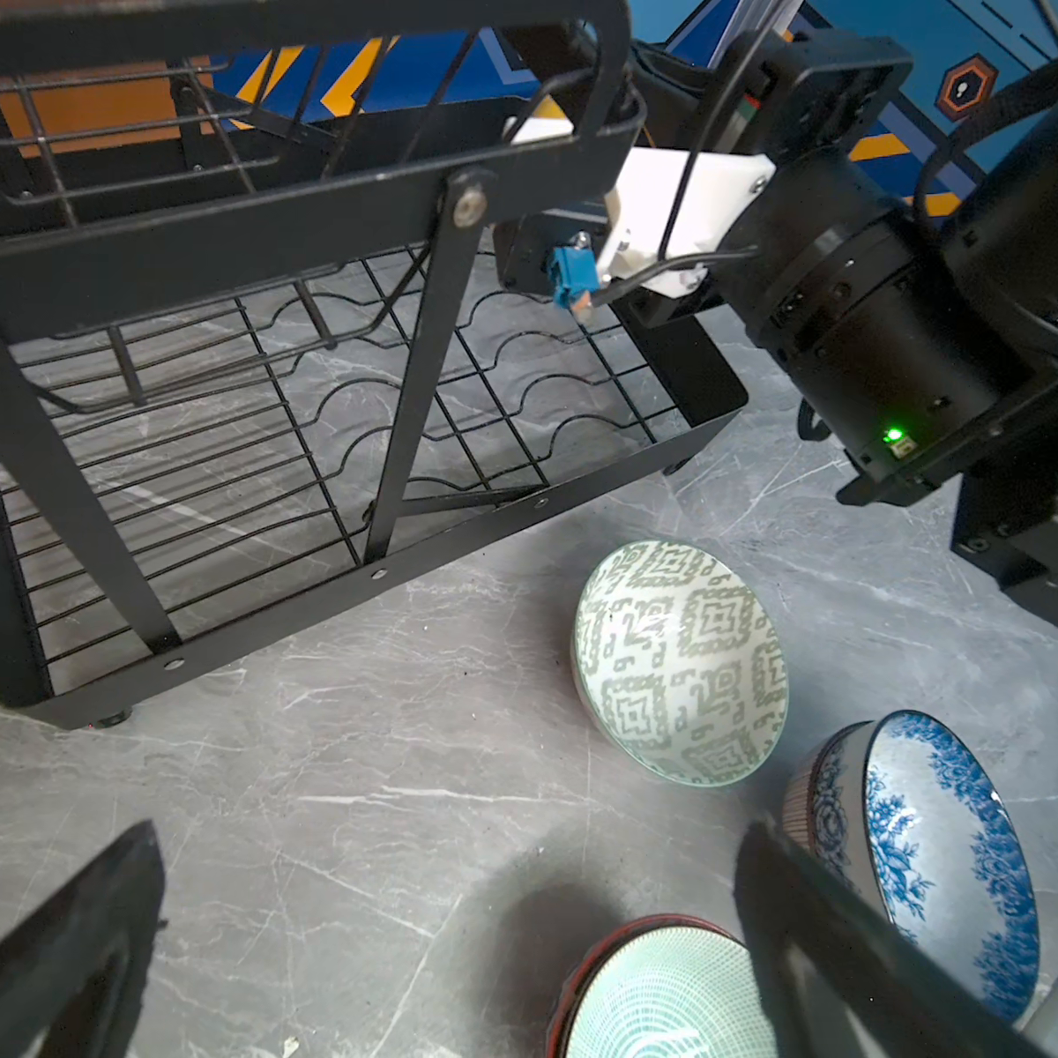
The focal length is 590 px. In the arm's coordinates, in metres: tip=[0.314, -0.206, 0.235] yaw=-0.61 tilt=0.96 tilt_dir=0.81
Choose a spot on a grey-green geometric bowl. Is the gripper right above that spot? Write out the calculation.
Grey-green geometric bowl: at (684, 659)
Where the gripper would land: (353, 853)
Error right in the picture ≈ 0.189 m
Error up in the picture ≈ 0.094 m
Picture right, in the arm's axes = (cos(yaw), sin(yaw)) = (cos(-0.61), sin(-0.61)) = (0.820, -0.573)
Picture up, in the arm's axes = (-sin(yaw), cos(yaw)) = (0.573, 0.820)
Move = error right · picture right + error up · picture up = 0.189 · (0.820, -0.573) + 0.094 · (0.573, 0.820) = (0.209, -0.031) m
New position = tip + move = (0.314, -0.206) + (0.209, -0.031) = (0.523, -0.237) m
Length of the move = √(0.209² + (-0.031)²) = 0.211 m
Lined up (within 0.02 m)? 0.211 ≥ 0.02, so no
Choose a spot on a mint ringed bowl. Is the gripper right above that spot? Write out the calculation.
Mint ringed bowl: at (662, 998)
Where the gripper would land: (353, 853)
Error right in the picture ≈ 0.139 m
Error up in the picture ≈ -0.055 m
Picture right, in the arm's axes = (cos(yaw), sin(yaw)) = (cos(-0.61), sin(-0.61)) = (0.820, -0.573)
Picture up, in the arm's axes = (-sin(yaw), cos(yaw)) = (0.573, 0.820)
Move = error right · picture right + error up · picture up = 0.139 · (0.820, -0.573) + (-0.055) · (0.573, 0.820) = (0.082, -0.125) m
New position = tip + move = (0.314, -0.206) + (0.082, -0.125) = (0.396, -0.331) m
Length of the move = √(0.082² + (-0.125)²) = 0.149 m
Lined up (within 0.02 m)? 0.149 ≥ 0.02, so no
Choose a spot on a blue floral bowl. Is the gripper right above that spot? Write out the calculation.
Blue floral bowl: at (940, 861)
Where the gripper would land: (353, 853)
Error right in the picture ≈ 0.300 m
Error up in the picture ≈ -0.008 m
Picture right, in the arm's axes = (cos(yaw), sin(yaw)) = (cos(-0.61), sin(-0.61)) = (0.820, -0.573)
Picture up, in the arm's axes = (-sin(yaw), cos(yaw)) = (0.573, 0.820)
Move = error right · picture right + error up · picture up = 0.300 · (0.820, -0.573) + (-0.008) · (0.573, 0.820) = (0.241, -0.178) m
New position = tip + move = (0.314, -0.206) + (0.241, -0.178) = (0.555, -0.384) m
Length of the move = √(0.241² + (-0.178)²) = 0.300 m
Lined up (within 0.02 m)? 0.300 ≥ 0.02, so no
